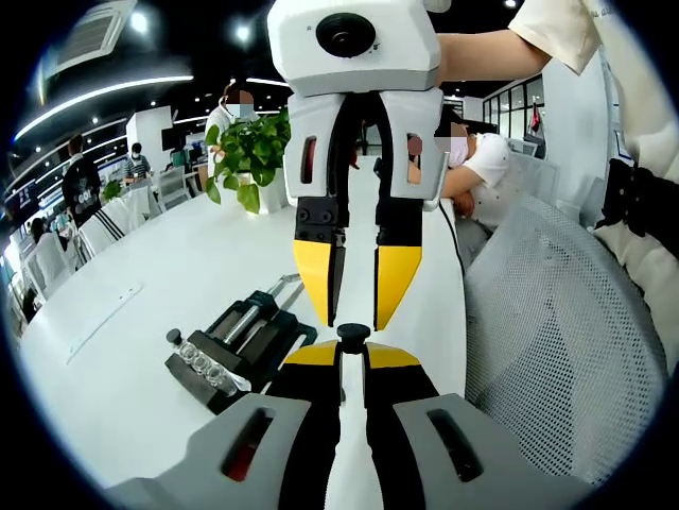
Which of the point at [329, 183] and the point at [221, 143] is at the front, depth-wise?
The point at [329, 183].
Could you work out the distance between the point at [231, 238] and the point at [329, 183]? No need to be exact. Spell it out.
Forty-eight centimetres.
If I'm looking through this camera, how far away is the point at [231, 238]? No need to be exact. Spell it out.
Fifty centimetres.
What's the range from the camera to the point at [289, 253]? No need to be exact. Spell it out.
Forty-three centimetres.
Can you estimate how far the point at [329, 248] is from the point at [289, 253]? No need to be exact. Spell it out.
Thirty-three centimetres.
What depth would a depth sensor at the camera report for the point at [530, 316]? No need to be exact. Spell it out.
Seventeen centimetres.
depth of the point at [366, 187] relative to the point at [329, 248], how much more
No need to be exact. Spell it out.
Seventy centimetres.
